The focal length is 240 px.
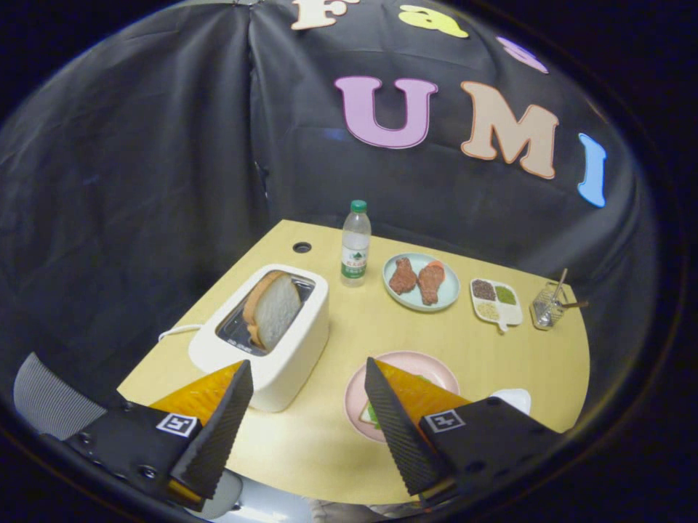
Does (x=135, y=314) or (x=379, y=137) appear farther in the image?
(x=379, y=137)

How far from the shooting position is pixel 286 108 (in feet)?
2.132

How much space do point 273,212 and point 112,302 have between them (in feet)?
2.348

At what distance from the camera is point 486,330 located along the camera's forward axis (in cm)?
48.2

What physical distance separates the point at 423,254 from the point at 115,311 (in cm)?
92.4

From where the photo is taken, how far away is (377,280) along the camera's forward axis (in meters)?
0.613

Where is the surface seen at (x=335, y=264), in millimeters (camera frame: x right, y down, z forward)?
(-37, 10, 657)

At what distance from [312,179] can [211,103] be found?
1.626 ft

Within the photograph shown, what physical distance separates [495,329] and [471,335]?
0.083m

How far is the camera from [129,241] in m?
0.429

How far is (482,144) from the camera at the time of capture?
56.8cm

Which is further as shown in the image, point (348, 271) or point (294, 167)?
point (294, 167)

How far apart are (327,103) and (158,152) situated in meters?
0.552

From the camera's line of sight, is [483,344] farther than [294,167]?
No

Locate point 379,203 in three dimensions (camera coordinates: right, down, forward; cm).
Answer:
(11.5, -23.9, 82.7)

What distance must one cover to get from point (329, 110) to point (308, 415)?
0.928m

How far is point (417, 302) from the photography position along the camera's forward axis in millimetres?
545

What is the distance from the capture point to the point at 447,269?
0.632 metres

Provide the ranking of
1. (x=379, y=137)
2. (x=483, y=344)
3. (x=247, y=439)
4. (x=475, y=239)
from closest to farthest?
1. (x=247, y=439)
2. (x=483, y=344)
3. (x=379, y=137)
4. (x=475, y=239)

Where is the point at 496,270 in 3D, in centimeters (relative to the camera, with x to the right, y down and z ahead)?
(49.7, 2.8, 68.9)

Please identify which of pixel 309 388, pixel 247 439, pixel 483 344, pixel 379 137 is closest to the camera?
pixel 247 439

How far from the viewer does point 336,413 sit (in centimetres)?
31.6

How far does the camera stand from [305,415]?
12.13 inches
